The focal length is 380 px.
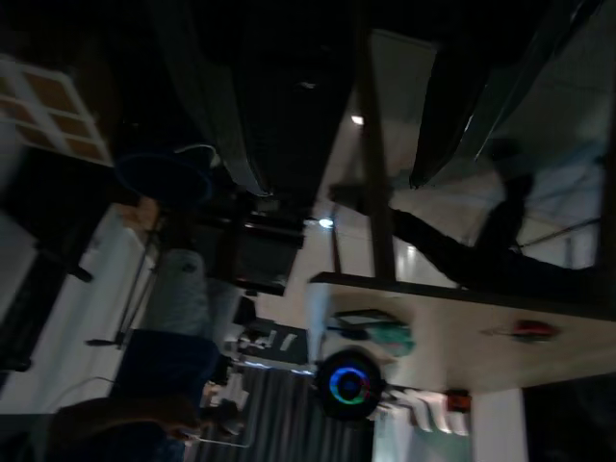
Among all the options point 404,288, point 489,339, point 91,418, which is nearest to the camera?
point 404,288

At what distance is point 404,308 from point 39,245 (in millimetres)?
994

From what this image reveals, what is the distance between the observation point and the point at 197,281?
1.182m

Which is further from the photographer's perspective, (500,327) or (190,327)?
(190,327)

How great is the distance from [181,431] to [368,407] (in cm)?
56.0

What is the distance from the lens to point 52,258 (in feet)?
3.495

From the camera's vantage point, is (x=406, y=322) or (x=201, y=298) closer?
(x=406, y=322)

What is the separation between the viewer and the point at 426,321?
0.667 metres

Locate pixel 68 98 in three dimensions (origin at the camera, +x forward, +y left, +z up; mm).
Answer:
(889, 557, 331)

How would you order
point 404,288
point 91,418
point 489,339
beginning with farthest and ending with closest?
point 91,418
point 489,339
point 404,288

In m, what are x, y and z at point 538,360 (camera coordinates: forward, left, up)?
(0.822, -0.495, -0.257)

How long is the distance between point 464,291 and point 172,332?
854mm

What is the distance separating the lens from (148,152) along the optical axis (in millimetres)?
1038

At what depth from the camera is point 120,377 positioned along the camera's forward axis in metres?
1.086

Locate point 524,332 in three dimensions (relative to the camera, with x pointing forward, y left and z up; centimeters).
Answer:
(61.2, -34.5, -14.7)

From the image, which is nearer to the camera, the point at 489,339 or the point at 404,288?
the point at 404,288

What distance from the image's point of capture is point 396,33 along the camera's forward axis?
89.4 centimetres

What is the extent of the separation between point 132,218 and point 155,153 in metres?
0.553

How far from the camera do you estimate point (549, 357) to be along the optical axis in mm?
782

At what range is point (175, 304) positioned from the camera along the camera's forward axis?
44.56 inches

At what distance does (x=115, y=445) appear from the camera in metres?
0.982

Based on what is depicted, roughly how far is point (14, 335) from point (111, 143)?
55.8 cm

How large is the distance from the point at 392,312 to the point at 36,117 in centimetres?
99.6
